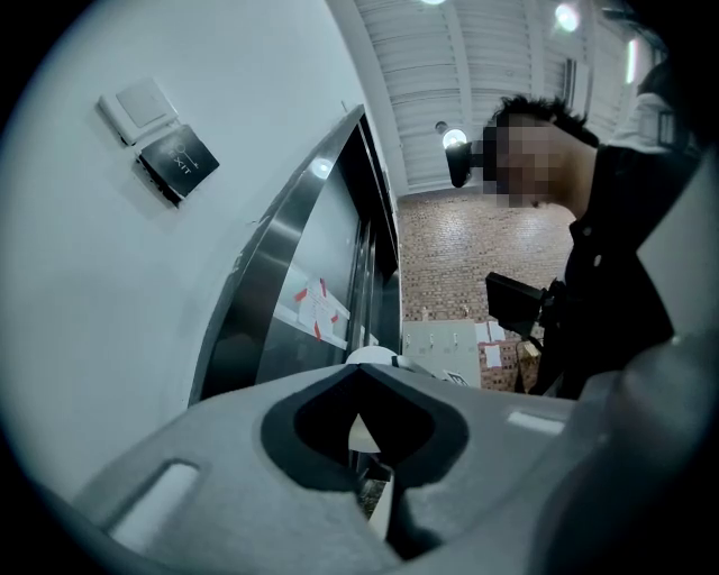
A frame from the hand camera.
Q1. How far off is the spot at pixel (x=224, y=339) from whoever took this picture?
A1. 0.17 m.

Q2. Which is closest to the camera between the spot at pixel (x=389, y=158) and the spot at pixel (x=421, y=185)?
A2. The spot at pixel (x=389, y=158).

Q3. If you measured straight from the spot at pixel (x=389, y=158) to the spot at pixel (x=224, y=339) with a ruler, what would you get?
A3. 4.62 m.

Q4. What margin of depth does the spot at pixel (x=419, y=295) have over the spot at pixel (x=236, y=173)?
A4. 2.49 m.

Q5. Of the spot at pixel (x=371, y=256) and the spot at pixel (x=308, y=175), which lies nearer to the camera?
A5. The spot at pixel (x=308, y=175).

